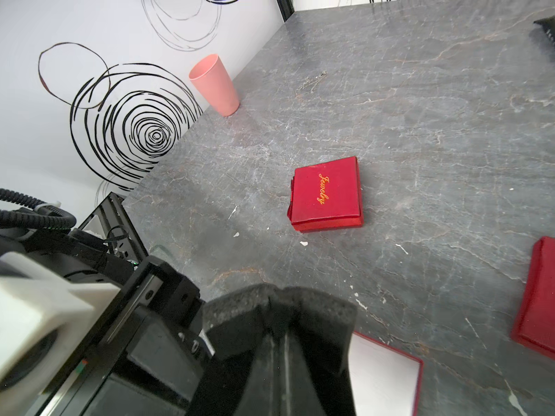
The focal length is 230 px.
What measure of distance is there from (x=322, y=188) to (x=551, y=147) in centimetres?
24.2

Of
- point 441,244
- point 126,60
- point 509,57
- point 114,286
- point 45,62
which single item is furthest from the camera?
point 126,60

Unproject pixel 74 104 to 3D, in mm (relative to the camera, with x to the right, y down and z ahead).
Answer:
(-447, -214, 512)

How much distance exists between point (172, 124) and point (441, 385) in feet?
2.389

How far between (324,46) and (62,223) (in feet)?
1.871

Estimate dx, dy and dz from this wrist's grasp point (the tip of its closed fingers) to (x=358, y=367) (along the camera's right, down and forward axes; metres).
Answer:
(0.078, 0.094, 0.131)

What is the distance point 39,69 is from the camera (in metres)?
0.459

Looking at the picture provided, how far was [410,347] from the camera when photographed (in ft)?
0.712

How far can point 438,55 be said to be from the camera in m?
0.373

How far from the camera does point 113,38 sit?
1.676 feet

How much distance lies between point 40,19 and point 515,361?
0.816 meters

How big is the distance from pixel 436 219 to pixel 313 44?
1.593 feet

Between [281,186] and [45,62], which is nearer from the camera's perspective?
[281,186]

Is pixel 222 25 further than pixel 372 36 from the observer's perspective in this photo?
Yes

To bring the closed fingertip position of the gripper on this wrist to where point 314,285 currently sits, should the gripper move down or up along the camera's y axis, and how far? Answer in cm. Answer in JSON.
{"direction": "down", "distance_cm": 3.7}

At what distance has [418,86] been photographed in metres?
0.359

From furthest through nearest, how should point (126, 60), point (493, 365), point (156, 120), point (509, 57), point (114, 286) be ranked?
point (156, 120) > point (126, 60) > point (509, 57) > point (493, 365) > point (114, 286)

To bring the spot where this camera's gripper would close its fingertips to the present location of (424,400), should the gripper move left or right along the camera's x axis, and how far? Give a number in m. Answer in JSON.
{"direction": "right", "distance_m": 0.124}

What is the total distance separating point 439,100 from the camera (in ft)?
1.090

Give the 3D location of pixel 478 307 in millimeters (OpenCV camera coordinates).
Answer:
(183, 84, 211)

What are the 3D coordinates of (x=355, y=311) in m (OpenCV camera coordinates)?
(0.028, 0.035, 0.085)

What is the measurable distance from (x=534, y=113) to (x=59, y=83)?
796 mm

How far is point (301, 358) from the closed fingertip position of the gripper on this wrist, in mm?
24

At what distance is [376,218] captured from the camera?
11.38 inches

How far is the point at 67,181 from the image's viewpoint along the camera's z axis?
556 mm

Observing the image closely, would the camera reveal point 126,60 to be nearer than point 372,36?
No

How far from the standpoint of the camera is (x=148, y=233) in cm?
47.4
